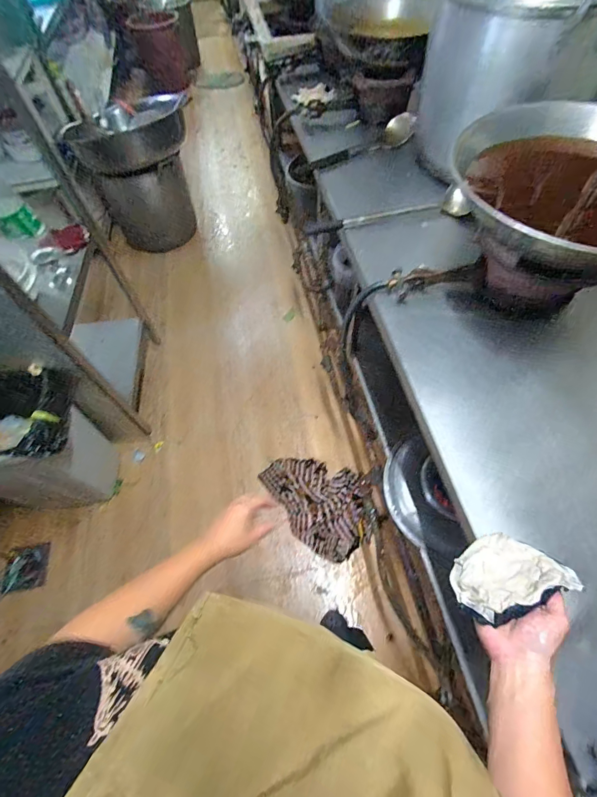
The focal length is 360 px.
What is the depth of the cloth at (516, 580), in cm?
47.5
